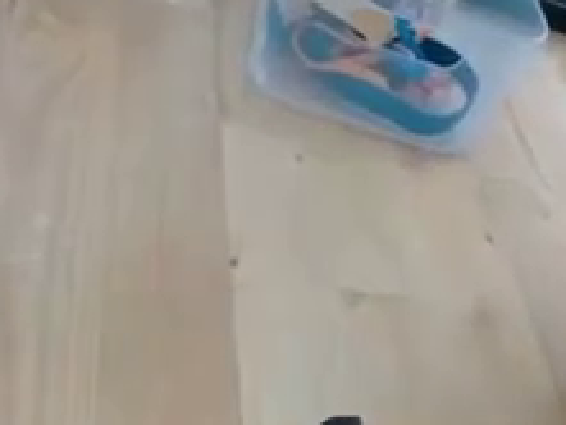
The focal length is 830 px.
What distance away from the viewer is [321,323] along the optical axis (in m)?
0.33

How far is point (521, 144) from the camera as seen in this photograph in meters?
0.48

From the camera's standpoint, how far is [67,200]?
13.18 inches

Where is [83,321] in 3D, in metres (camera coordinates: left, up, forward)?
(0.066, -0.038, 0.295)

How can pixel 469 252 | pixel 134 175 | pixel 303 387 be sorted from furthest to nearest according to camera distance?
pixel 469 252, pixel 134 175, pixel 303 387

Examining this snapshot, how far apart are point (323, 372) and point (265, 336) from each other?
2.6cm

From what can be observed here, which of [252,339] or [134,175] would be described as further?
[134,175]

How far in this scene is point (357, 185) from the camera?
400 mm

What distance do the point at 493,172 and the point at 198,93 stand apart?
0.16 metres

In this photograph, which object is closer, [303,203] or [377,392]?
[377,392]

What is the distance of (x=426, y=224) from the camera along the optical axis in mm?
395

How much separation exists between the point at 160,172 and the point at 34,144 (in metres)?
0.05

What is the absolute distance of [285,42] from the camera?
0.42 metres

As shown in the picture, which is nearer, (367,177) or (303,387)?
(303,387)

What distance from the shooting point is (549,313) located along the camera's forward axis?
0.37m

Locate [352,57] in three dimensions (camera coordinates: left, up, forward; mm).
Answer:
(-36, 76, 420)

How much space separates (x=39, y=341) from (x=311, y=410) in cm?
9.2

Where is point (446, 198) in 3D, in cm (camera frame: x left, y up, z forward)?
(-8.3, 0.7, 41.5)

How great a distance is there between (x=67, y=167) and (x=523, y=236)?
0.710 ft

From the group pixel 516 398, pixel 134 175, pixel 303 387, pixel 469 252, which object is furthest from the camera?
pixel 469 252

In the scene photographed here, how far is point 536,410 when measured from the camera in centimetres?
32.6

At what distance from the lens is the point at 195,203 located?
356 millimetres

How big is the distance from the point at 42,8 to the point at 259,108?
4.22 inches
